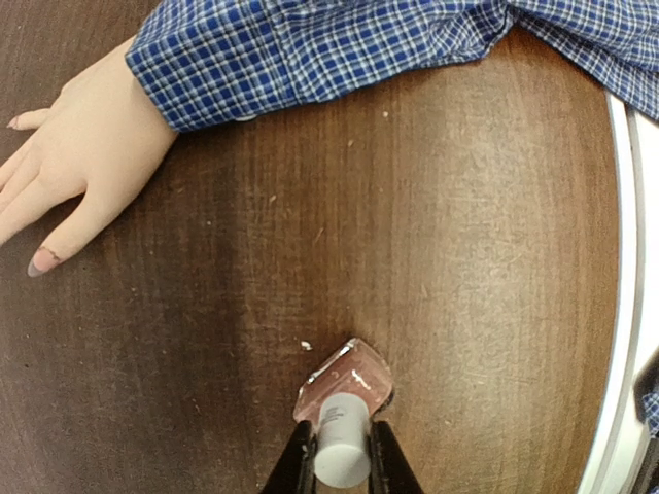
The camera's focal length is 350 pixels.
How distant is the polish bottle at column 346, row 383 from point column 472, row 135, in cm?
About 11.4 centimeters.
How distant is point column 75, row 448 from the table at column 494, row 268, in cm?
About 28.5 centimeters.
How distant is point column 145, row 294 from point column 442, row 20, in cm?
About 18.4 centimeters.
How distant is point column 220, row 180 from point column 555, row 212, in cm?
About 15.4 centimeters.
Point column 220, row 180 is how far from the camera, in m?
About 0.149 meters.
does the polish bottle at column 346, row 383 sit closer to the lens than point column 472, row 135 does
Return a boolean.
True
